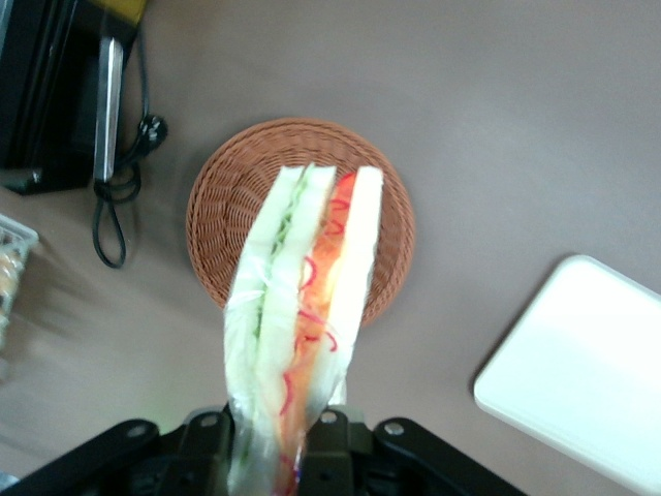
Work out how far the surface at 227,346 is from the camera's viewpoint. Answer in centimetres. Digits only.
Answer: 13.8
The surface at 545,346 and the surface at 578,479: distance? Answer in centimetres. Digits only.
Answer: 24.9
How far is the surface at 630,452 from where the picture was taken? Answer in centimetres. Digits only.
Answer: 61.9
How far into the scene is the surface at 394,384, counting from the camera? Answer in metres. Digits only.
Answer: 0.621
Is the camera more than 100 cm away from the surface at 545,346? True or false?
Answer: False.
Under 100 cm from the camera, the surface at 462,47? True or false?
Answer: True.
